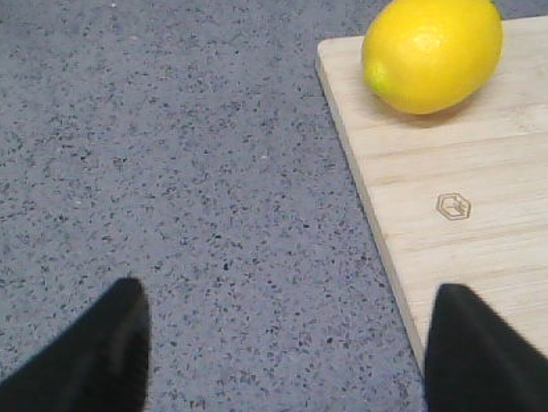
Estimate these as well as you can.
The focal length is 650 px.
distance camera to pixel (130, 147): 0.374m
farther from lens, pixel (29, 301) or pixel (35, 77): Pixel (35, 77)
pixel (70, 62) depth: 0.417m
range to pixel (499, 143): 0.353m
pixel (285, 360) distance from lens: 0.299m
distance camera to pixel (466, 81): 0.330m
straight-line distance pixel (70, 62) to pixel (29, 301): 0.170m
